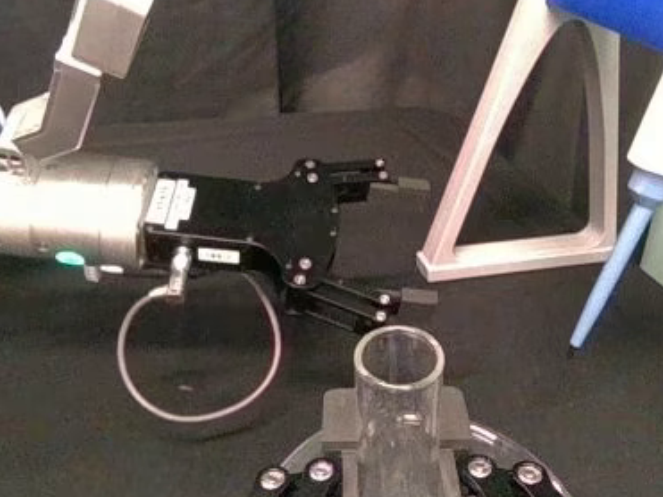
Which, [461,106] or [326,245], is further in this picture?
[461,106]

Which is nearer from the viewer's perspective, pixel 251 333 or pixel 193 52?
pixel 251 333

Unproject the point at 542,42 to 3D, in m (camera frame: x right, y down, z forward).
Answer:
(0.138, -0.135, 0.446)

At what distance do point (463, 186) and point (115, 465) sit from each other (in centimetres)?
28.5

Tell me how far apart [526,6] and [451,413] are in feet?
1.176

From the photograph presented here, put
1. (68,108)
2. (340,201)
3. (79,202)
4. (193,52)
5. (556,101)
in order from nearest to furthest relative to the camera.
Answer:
(68,108)
(79,202)
(340,201)
(193,52)
(556,101)

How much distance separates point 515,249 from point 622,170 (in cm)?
35.5

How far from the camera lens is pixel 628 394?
0.438 m

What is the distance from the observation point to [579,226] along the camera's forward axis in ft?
1.995

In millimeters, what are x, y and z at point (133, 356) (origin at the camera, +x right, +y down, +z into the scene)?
(-121, 66, 439)

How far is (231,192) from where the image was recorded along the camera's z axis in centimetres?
36.9

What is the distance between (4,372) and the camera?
0.424 meters

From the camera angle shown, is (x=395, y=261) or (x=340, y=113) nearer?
(x=395, y=261)

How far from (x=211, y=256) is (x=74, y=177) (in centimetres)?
7.7

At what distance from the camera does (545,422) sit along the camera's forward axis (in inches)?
16.45

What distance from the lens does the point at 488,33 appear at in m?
0.805

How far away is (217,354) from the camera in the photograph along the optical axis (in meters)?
0.443

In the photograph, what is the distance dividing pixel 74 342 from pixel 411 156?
0.399 meters

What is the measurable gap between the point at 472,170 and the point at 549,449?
0.625ft

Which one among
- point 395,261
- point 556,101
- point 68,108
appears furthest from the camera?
point 556,101

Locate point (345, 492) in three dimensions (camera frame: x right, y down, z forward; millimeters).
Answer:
(3, 46, 137)

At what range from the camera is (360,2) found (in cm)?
76.6

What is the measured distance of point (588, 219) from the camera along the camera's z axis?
0.568 metres
